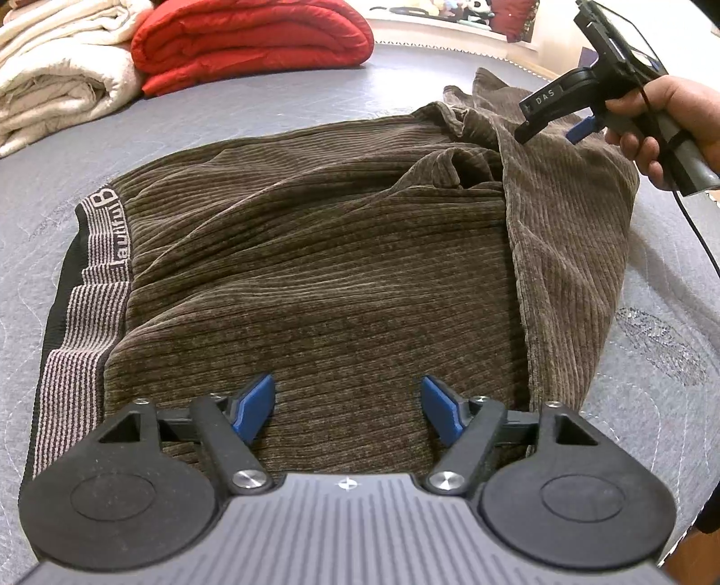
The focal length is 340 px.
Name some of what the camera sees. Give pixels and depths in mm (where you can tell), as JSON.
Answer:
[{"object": "folded red quilt", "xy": [252, 40], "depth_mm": 603}, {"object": "cream blanket", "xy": [54, 76]}, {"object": "thin black cable", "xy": [699, 236]}, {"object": "grey quilted mattress", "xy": [252, 112], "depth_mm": 457}]

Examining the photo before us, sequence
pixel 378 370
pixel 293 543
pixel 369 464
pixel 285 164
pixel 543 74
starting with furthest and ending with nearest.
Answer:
1. pixel 543 74
2. pixel 285 164
3. pixel 378 370
4. pixel 369 464
5. pixel 293 543

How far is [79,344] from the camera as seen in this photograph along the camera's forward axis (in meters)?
0.14

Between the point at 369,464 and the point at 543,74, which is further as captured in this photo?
the point at 543,74

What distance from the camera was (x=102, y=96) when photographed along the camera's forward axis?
1.787ft

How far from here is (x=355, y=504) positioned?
0.05 m

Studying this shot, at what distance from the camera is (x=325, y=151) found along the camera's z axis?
1.075ft

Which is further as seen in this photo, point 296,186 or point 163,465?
point 296,186

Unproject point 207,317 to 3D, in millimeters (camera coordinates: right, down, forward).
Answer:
(-75, 10, 162)

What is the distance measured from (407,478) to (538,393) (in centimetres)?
12.1

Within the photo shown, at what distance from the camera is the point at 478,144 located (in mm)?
329

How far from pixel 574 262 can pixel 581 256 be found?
0.47 inches

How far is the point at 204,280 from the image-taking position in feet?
0.63

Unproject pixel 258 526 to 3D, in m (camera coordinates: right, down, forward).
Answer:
(-0.016, 0.039, 0.047)

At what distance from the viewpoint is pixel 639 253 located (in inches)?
10.36

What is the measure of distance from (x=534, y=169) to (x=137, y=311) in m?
0.34

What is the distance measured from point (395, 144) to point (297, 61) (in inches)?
22.36

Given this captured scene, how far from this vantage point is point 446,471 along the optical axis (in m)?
0.06
